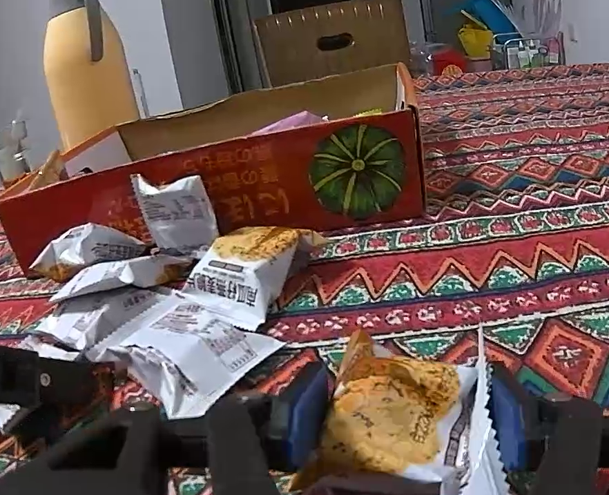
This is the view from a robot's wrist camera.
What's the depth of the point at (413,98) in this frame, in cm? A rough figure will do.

That's 32cm.

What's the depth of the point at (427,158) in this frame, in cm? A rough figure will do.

That's 42cm.

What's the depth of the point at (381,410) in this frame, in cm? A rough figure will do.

That's 12cm.

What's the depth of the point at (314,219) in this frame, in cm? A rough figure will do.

That's 32cm.

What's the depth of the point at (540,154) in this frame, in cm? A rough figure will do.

That's 37cm.

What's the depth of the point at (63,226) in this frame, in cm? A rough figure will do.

That's 35cm.

